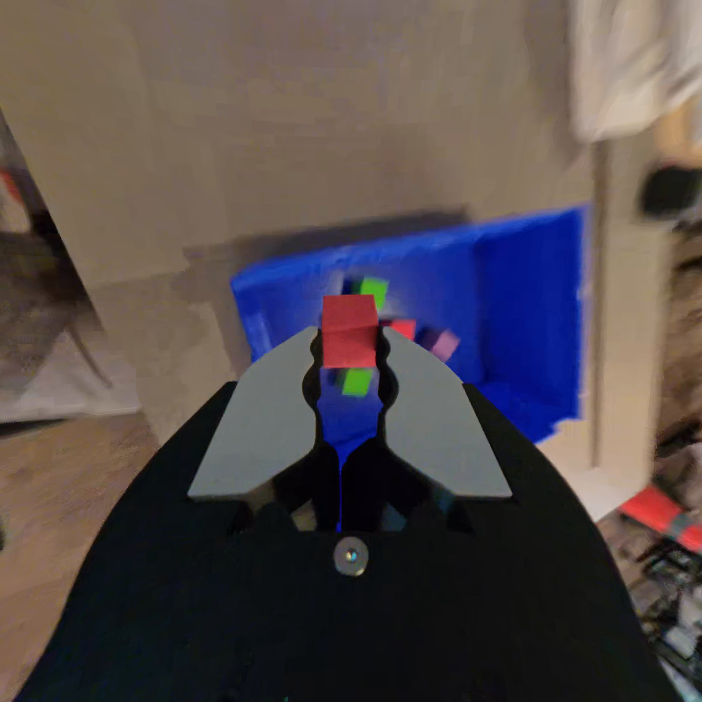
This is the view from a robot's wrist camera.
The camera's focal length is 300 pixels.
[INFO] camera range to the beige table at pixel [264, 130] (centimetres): 24.3
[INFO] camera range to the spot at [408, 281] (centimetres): 31.7
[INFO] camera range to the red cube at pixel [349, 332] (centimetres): 13.1
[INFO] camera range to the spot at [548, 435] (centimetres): 29.5
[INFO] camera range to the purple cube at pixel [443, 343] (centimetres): 31.8
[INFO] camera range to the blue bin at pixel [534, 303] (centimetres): 31.4
